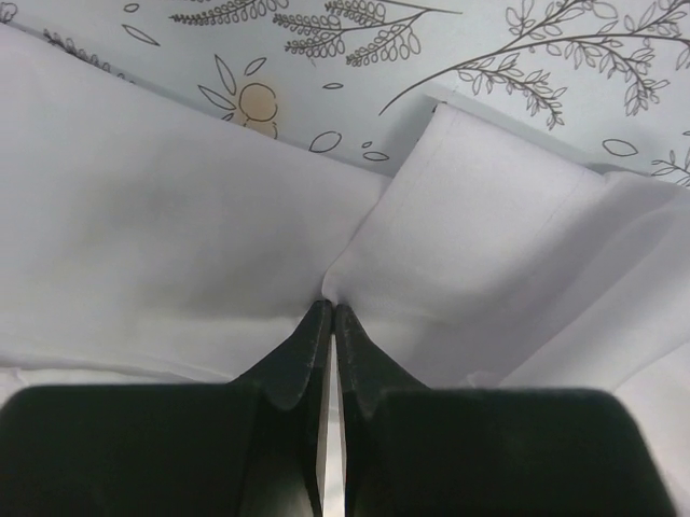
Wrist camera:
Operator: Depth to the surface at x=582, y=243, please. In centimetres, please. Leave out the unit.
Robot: 12.8
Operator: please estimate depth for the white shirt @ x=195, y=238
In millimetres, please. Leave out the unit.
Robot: 132
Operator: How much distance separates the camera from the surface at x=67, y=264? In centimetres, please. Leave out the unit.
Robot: 13.5
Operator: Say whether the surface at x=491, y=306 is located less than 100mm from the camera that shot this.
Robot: Nope.
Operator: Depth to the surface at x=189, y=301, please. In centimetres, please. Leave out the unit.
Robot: 14.3
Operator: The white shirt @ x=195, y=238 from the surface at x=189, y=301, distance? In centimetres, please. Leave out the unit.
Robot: 2.4
